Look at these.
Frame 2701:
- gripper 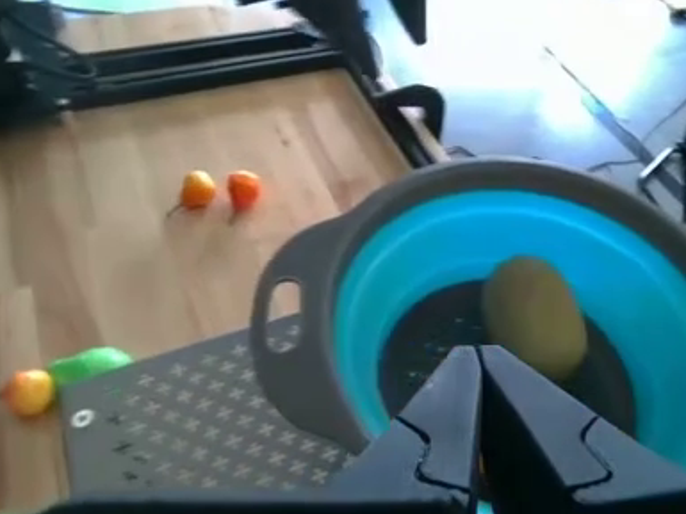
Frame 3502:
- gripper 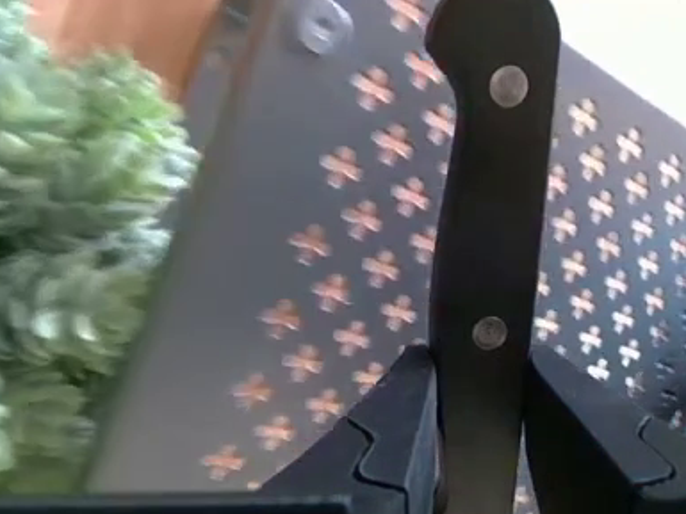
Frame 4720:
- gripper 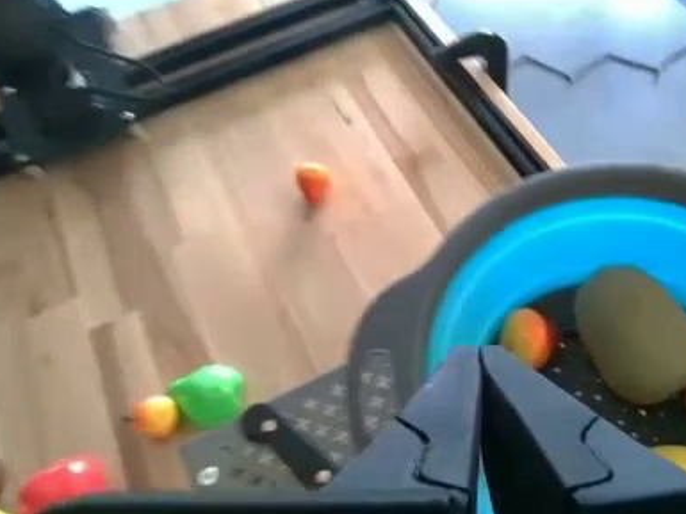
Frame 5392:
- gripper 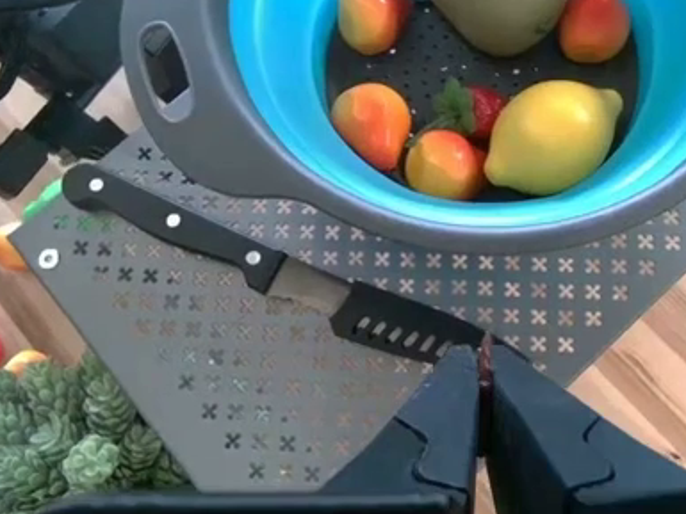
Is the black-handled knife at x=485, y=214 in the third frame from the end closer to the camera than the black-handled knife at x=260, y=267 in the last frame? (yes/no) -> Yes.
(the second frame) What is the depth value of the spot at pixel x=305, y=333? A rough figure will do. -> Approx. 5 inches.
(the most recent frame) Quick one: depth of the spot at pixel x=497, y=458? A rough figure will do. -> Approx. 3 inches.
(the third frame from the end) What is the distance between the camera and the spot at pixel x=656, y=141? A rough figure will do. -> Approx. 5 inches.
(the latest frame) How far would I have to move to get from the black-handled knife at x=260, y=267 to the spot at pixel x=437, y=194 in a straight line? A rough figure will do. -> Approx. 3 inches.
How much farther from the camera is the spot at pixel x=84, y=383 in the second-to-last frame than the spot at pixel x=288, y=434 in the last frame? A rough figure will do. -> 10 inches.
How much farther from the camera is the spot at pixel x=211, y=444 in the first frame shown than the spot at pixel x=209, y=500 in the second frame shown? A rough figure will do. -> 10 inches.
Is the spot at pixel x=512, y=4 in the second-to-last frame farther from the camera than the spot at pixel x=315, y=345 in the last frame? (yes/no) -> Yes.
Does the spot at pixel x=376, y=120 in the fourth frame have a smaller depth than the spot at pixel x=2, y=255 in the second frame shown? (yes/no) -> No.
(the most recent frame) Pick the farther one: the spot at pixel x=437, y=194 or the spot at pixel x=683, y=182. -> The spot at pixel x=437, y=194.
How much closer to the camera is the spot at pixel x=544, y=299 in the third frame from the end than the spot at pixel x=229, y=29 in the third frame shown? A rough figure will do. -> 22 inches.
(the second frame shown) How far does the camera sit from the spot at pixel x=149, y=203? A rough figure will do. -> Approx. 5 inches.
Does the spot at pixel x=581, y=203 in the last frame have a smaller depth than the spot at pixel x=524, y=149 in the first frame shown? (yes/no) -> Yes.
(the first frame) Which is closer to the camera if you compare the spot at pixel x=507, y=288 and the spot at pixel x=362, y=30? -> The spot at pixel x=507, y=288.
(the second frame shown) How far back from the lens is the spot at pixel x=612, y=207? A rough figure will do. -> Approx. 5 inches.
